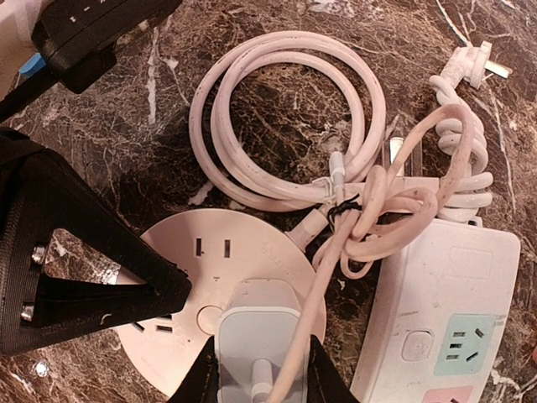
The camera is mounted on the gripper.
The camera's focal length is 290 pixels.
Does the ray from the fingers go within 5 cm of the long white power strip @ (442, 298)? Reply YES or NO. NO
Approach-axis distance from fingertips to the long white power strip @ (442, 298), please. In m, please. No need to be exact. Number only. 0.02
